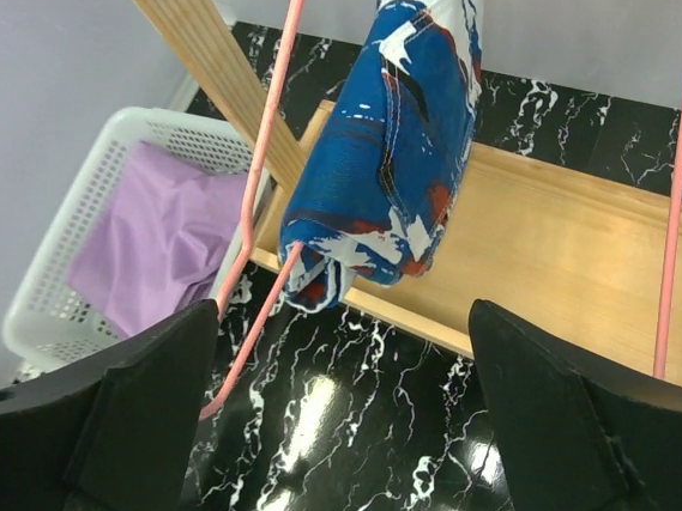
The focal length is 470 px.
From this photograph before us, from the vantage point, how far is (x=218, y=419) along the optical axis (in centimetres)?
58.8

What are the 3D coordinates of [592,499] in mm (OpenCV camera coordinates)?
(41, 40, 76)

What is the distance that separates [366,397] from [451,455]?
0.112m

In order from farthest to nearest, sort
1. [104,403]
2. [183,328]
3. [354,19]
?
[354,19] → [183,328] → [104,403]

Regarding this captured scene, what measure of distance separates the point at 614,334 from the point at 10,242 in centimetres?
79.2

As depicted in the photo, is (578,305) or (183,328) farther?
(578,305)

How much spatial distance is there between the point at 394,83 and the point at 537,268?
36.2cm

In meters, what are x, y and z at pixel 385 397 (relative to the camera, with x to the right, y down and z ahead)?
(0.052, 0.166, 0.547)

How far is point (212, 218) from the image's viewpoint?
21.92 inches

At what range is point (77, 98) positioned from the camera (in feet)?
2.230

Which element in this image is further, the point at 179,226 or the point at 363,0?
the point at 363,0

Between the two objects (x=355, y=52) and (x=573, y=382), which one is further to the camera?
(x=355, y=52)

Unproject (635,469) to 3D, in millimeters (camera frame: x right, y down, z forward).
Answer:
(41, 30, 64)

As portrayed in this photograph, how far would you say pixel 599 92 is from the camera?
23.56 inches

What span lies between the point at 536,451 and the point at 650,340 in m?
0.492

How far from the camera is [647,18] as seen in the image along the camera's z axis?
47.2 centimetres

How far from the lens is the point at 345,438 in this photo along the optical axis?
54.5cm

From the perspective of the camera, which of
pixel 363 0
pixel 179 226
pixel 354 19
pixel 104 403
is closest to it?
pixel 104 403

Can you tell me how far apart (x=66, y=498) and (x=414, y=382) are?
502 mm

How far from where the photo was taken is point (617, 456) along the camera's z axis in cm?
6.9

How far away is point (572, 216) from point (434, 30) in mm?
366

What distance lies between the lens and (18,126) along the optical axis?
0.620 meters

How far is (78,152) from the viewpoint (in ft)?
2.336
